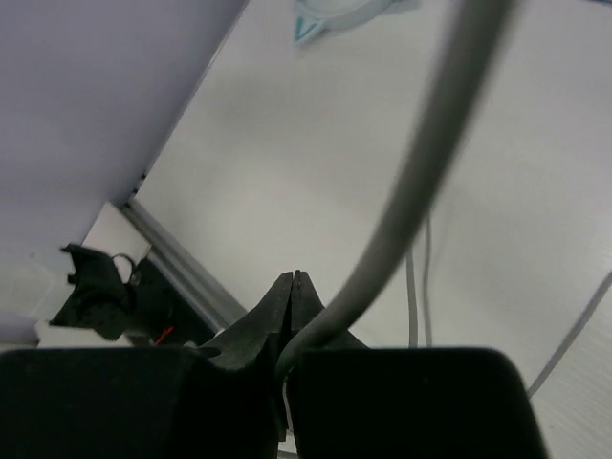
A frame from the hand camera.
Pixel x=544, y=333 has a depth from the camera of 272 mm.
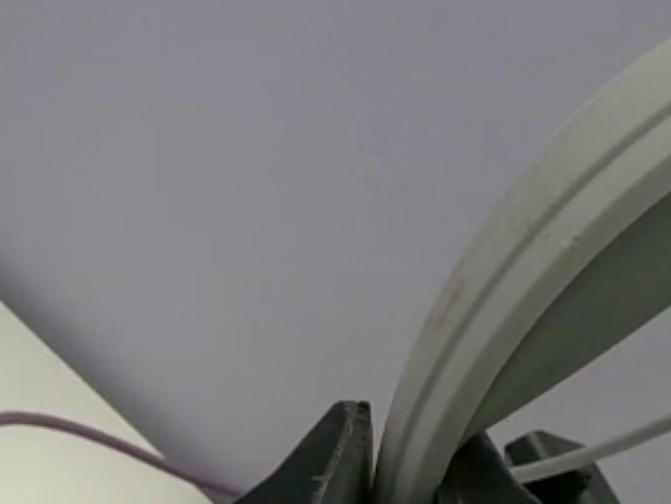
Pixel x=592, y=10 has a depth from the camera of 747 mm.
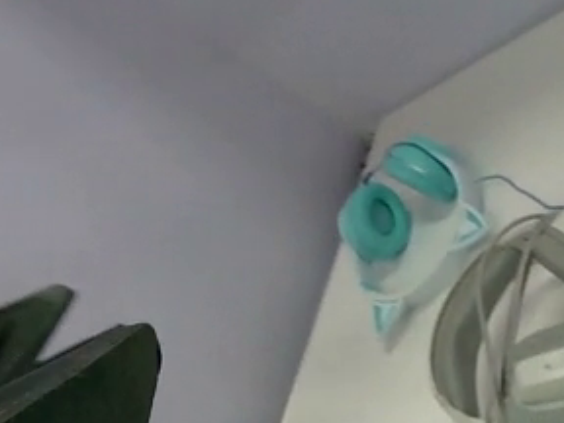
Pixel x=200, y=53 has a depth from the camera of 1084 mm.
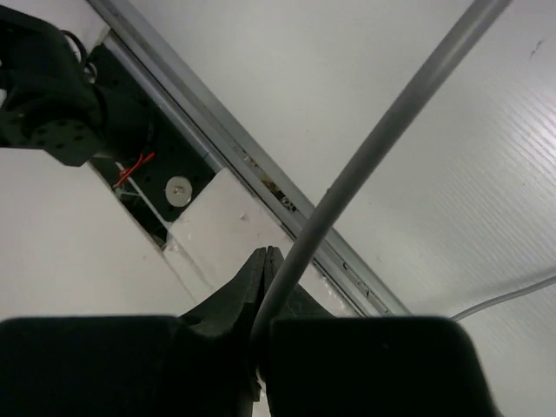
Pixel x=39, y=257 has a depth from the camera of 416 mm.
